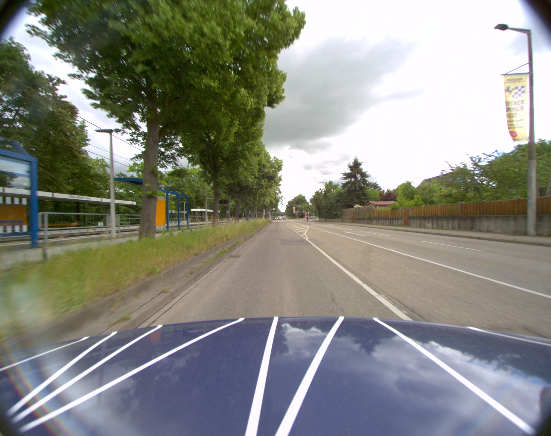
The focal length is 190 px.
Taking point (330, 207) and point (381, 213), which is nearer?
point (381, 213)

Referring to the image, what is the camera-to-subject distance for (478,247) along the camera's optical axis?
28.5 ft

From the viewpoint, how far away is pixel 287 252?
29.4 ft

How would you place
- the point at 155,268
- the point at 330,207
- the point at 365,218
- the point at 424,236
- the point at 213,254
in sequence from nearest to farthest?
the point at 155,268
the point at 213,254
the point at 424,236
the point at 365,218
the point at 330,207

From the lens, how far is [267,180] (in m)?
20.4

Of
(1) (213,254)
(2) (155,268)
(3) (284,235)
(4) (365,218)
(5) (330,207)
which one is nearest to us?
(2) (155,268)

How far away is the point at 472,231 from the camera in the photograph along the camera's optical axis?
13.8 meters

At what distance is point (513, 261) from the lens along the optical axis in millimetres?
6164

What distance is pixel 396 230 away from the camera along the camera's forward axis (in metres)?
17.8

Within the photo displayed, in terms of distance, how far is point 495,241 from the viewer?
972cm

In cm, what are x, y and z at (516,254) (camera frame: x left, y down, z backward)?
(-890, 126, -719)

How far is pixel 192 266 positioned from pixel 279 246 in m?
5.60

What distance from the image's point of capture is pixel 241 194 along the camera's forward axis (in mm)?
20570

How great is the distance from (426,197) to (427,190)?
0.91 m

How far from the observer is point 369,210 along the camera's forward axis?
2963 cm

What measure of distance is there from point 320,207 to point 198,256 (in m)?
55.3

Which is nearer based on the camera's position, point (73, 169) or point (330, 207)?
point (73, 169)

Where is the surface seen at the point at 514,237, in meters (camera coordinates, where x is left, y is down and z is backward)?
(-12.77, 0.93, -10.36)

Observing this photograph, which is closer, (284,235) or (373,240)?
(373,240)

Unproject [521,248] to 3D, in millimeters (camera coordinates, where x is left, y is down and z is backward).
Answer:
(-10307, 1194, -8141)

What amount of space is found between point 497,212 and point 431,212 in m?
5.40

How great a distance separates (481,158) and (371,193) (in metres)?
26.6

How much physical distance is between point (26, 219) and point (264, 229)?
72.9 ft
